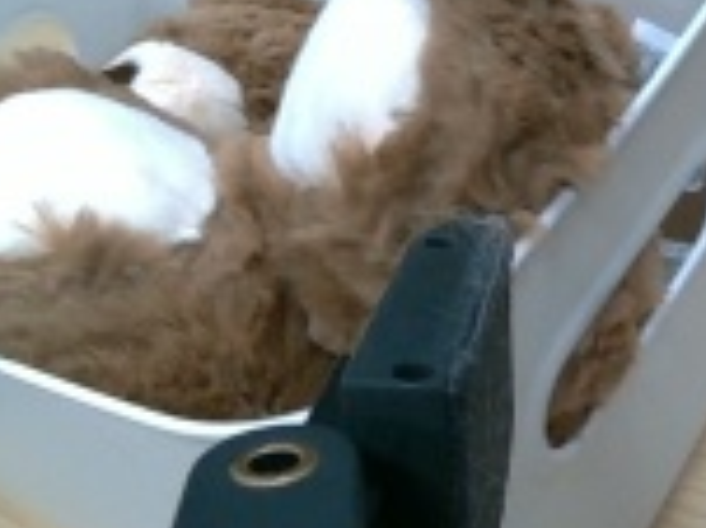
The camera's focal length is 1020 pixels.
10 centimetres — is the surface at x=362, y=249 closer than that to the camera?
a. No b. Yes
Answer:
a
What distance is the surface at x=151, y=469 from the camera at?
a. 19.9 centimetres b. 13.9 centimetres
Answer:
a
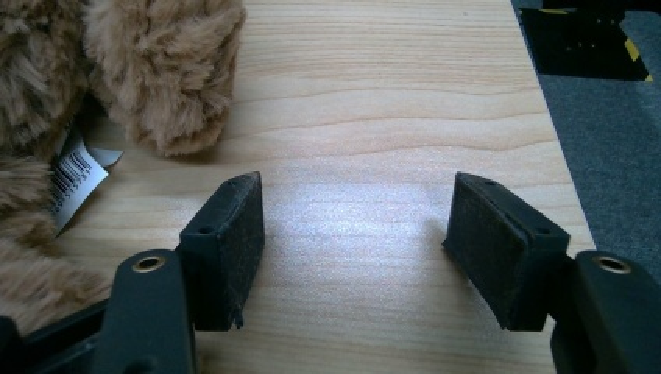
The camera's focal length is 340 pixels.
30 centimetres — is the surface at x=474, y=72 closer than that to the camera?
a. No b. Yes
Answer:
b
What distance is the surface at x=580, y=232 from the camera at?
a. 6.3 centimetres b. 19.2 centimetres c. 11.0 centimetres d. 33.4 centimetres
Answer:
c
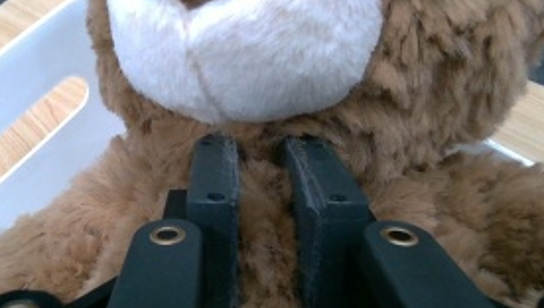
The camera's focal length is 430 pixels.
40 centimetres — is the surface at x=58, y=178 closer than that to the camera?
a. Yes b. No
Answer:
a
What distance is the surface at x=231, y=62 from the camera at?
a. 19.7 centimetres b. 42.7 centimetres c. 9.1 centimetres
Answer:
c
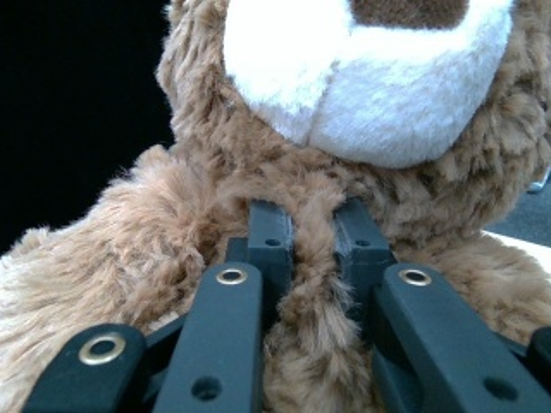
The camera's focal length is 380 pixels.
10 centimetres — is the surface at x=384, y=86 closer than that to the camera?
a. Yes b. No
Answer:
a
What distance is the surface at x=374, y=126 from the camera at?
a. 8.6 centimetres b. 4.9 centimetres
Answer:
a
